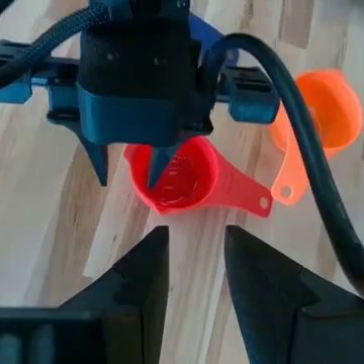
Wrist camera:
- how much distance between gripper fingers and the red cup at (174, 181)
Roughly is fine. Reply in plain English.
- The red cup at (174, 181) sits 22 centimetres from the gripper's fingertips.
